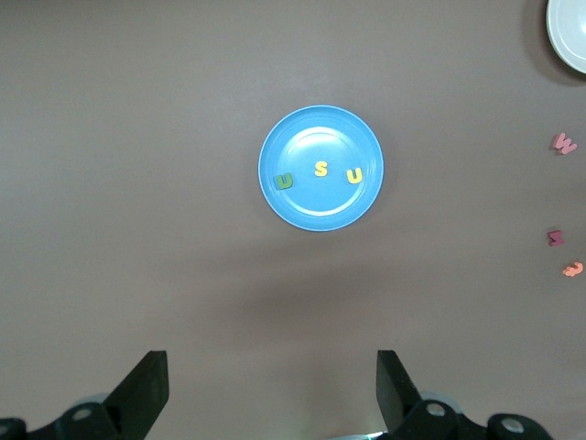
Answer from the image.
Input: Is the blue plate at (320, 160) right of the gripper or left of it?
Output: Right.
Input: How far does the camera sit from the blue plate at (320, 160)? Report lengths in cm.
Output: 57.7 cm.
